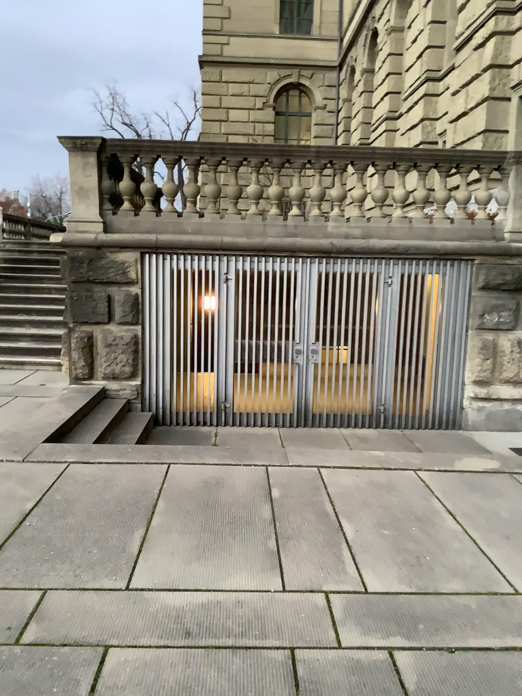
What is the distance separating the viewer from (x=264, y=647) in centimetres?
234

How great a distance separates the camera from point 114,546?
309cm

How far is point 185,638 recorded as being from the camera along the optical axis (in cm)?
238

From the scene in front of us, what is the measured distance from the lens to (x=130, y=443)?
4852 millimetres

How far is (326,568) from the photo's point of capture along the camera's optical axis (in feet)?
9.69

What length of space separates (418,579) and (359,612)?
456 millimetres

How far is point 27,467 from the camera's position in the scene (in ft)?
13.7

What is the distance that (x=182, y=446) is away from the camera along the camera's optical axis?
4.90 metres

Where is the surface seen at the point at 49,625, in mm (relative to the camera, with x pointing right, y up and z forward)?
(-883, -1193, 2420)

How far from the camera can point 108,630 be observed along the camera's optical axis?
2.41 meters

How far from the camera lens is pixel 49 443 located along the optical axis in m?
4.71

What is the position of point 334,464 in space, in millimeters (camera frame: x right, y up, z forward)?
(578, -966, 4484)

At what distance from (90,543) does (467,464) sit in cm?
291

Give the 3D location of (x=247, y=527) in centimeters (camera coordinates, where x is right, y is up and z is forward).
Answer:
(-7, -110, 339)

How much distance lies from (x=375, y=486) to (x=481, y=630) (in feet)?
5.24

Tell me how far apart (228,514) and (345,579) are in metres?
0.94
